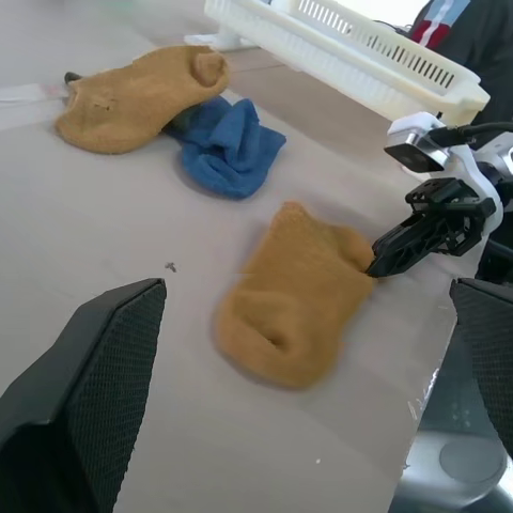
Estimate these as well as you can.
In reality, the held sock is 81 millimeters wide.
